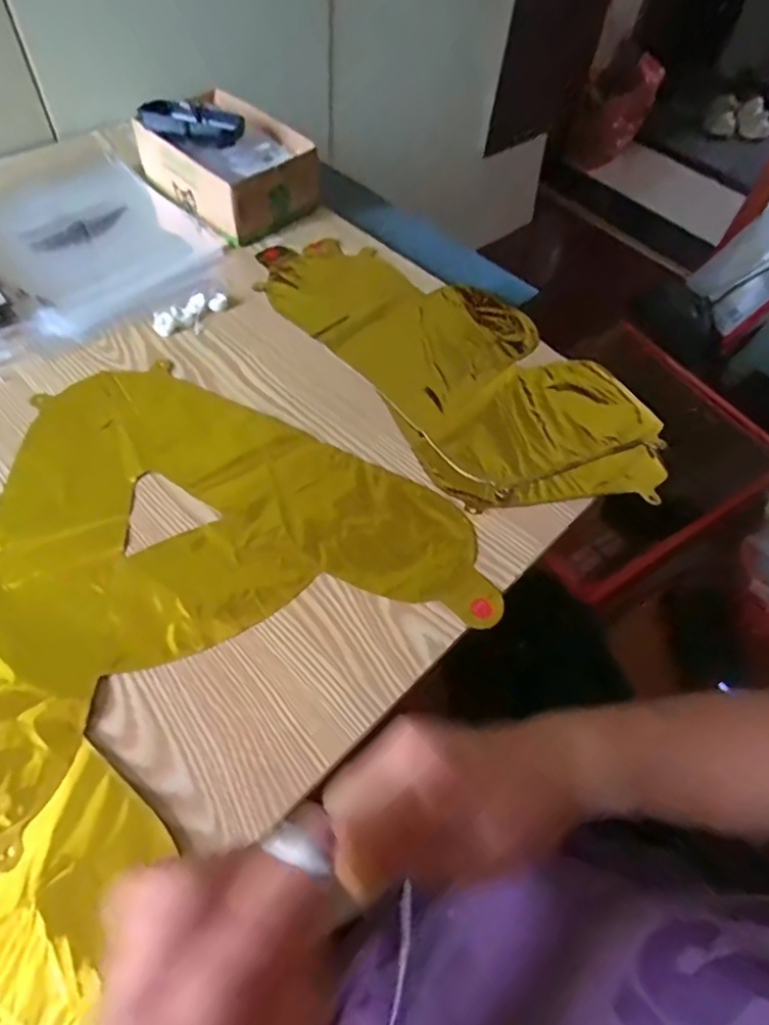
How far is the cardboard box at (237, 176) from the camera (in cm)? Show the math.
Edge pixels: (135, 115), (295, 219)
Real span ≈ 22.5 cm
Apparent span = √((295 - 135)² + (219 - 115)²) = 191 px
Focal length ≈ 580 px
Distance = focal length × real span / apparent span = 580 × 22.5 / 191 = 68.3 cm
